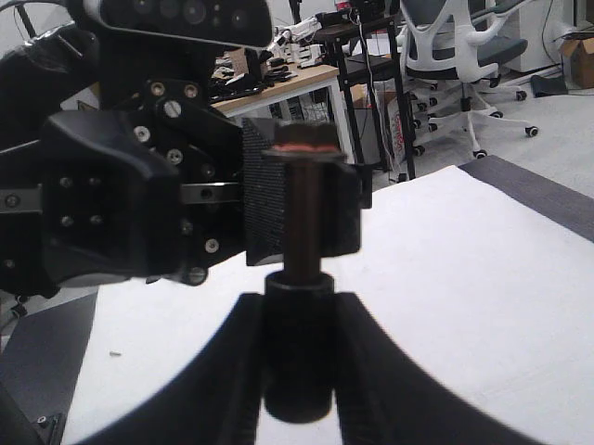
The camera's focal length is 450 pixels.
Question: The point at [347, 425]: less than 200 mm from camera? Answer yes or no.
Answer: Yes

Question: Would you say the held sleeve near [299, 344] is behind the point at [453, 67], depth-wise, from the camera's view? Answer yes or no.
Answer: No

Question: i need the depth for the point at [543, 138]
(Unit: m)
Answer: 2.447 m

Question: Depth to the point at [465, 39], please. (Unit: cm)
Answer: 219.1 cm

